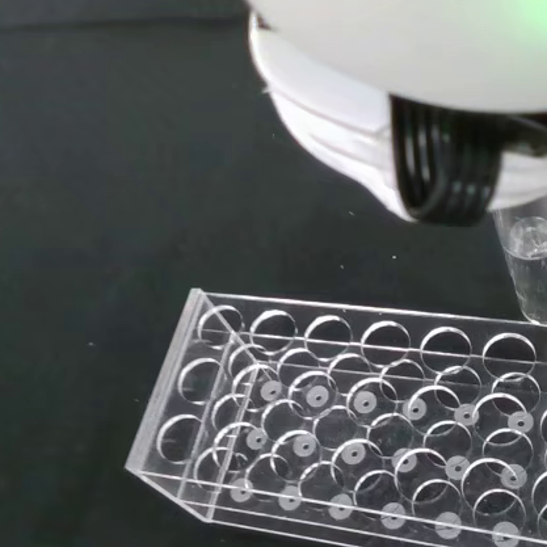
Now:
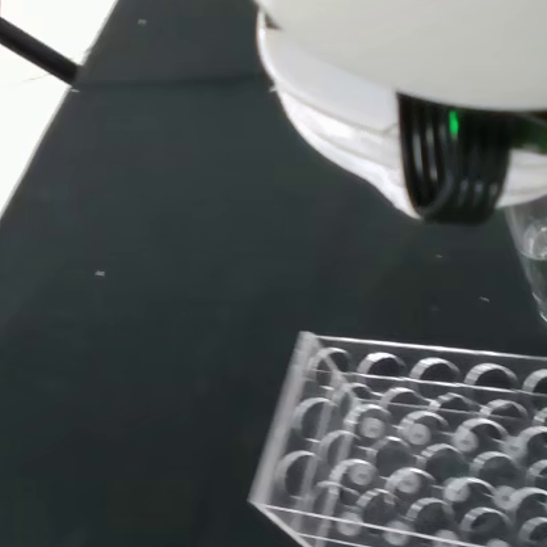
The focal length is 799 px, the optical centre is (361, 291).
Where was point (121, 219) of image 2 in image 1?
[15, 172]
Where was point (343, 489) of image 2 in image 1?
[240, 455]
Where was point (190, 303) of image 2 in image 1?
[86, 262]
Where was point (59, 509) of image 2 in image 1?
out of view
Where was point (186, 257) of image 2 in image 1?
[84, 213]
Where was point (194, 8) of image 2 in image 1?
out of view
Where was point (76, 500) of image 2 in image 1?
out of view
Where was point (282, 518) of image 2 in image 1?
[168, 486]
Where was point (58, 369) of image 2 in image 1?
out of view
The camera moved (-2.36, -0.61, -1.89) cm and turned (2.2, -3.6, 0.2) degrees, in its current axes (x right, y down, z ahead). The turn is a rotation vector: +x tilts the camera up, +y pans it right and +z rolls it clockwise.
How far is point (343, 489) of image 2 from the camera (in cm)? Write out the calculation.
In image 1: (240, 455)
Lens distortion: small
Corrected for the turn = (240, 455) rotated by (-2.2, 3.6, -0.2) degrees = (291, 486)
Shift in x = 291 - 343 = -52 px
Pixels from centre = 291 - 361 = -70 px
Depth = (focal length * move right - pixels from centre * move ahead) / shift = (799 * (-2.36) - (-70) * (-1.89)) / (-52) = (-1885.64 - 132.3) / (-52) = -2017.94 / (-52) = 38.8 cm
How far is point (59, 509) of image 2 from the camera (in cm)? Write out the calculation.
In image 1: out of view, so can't triangulate
Depth by eye ≈ 43.8 cm
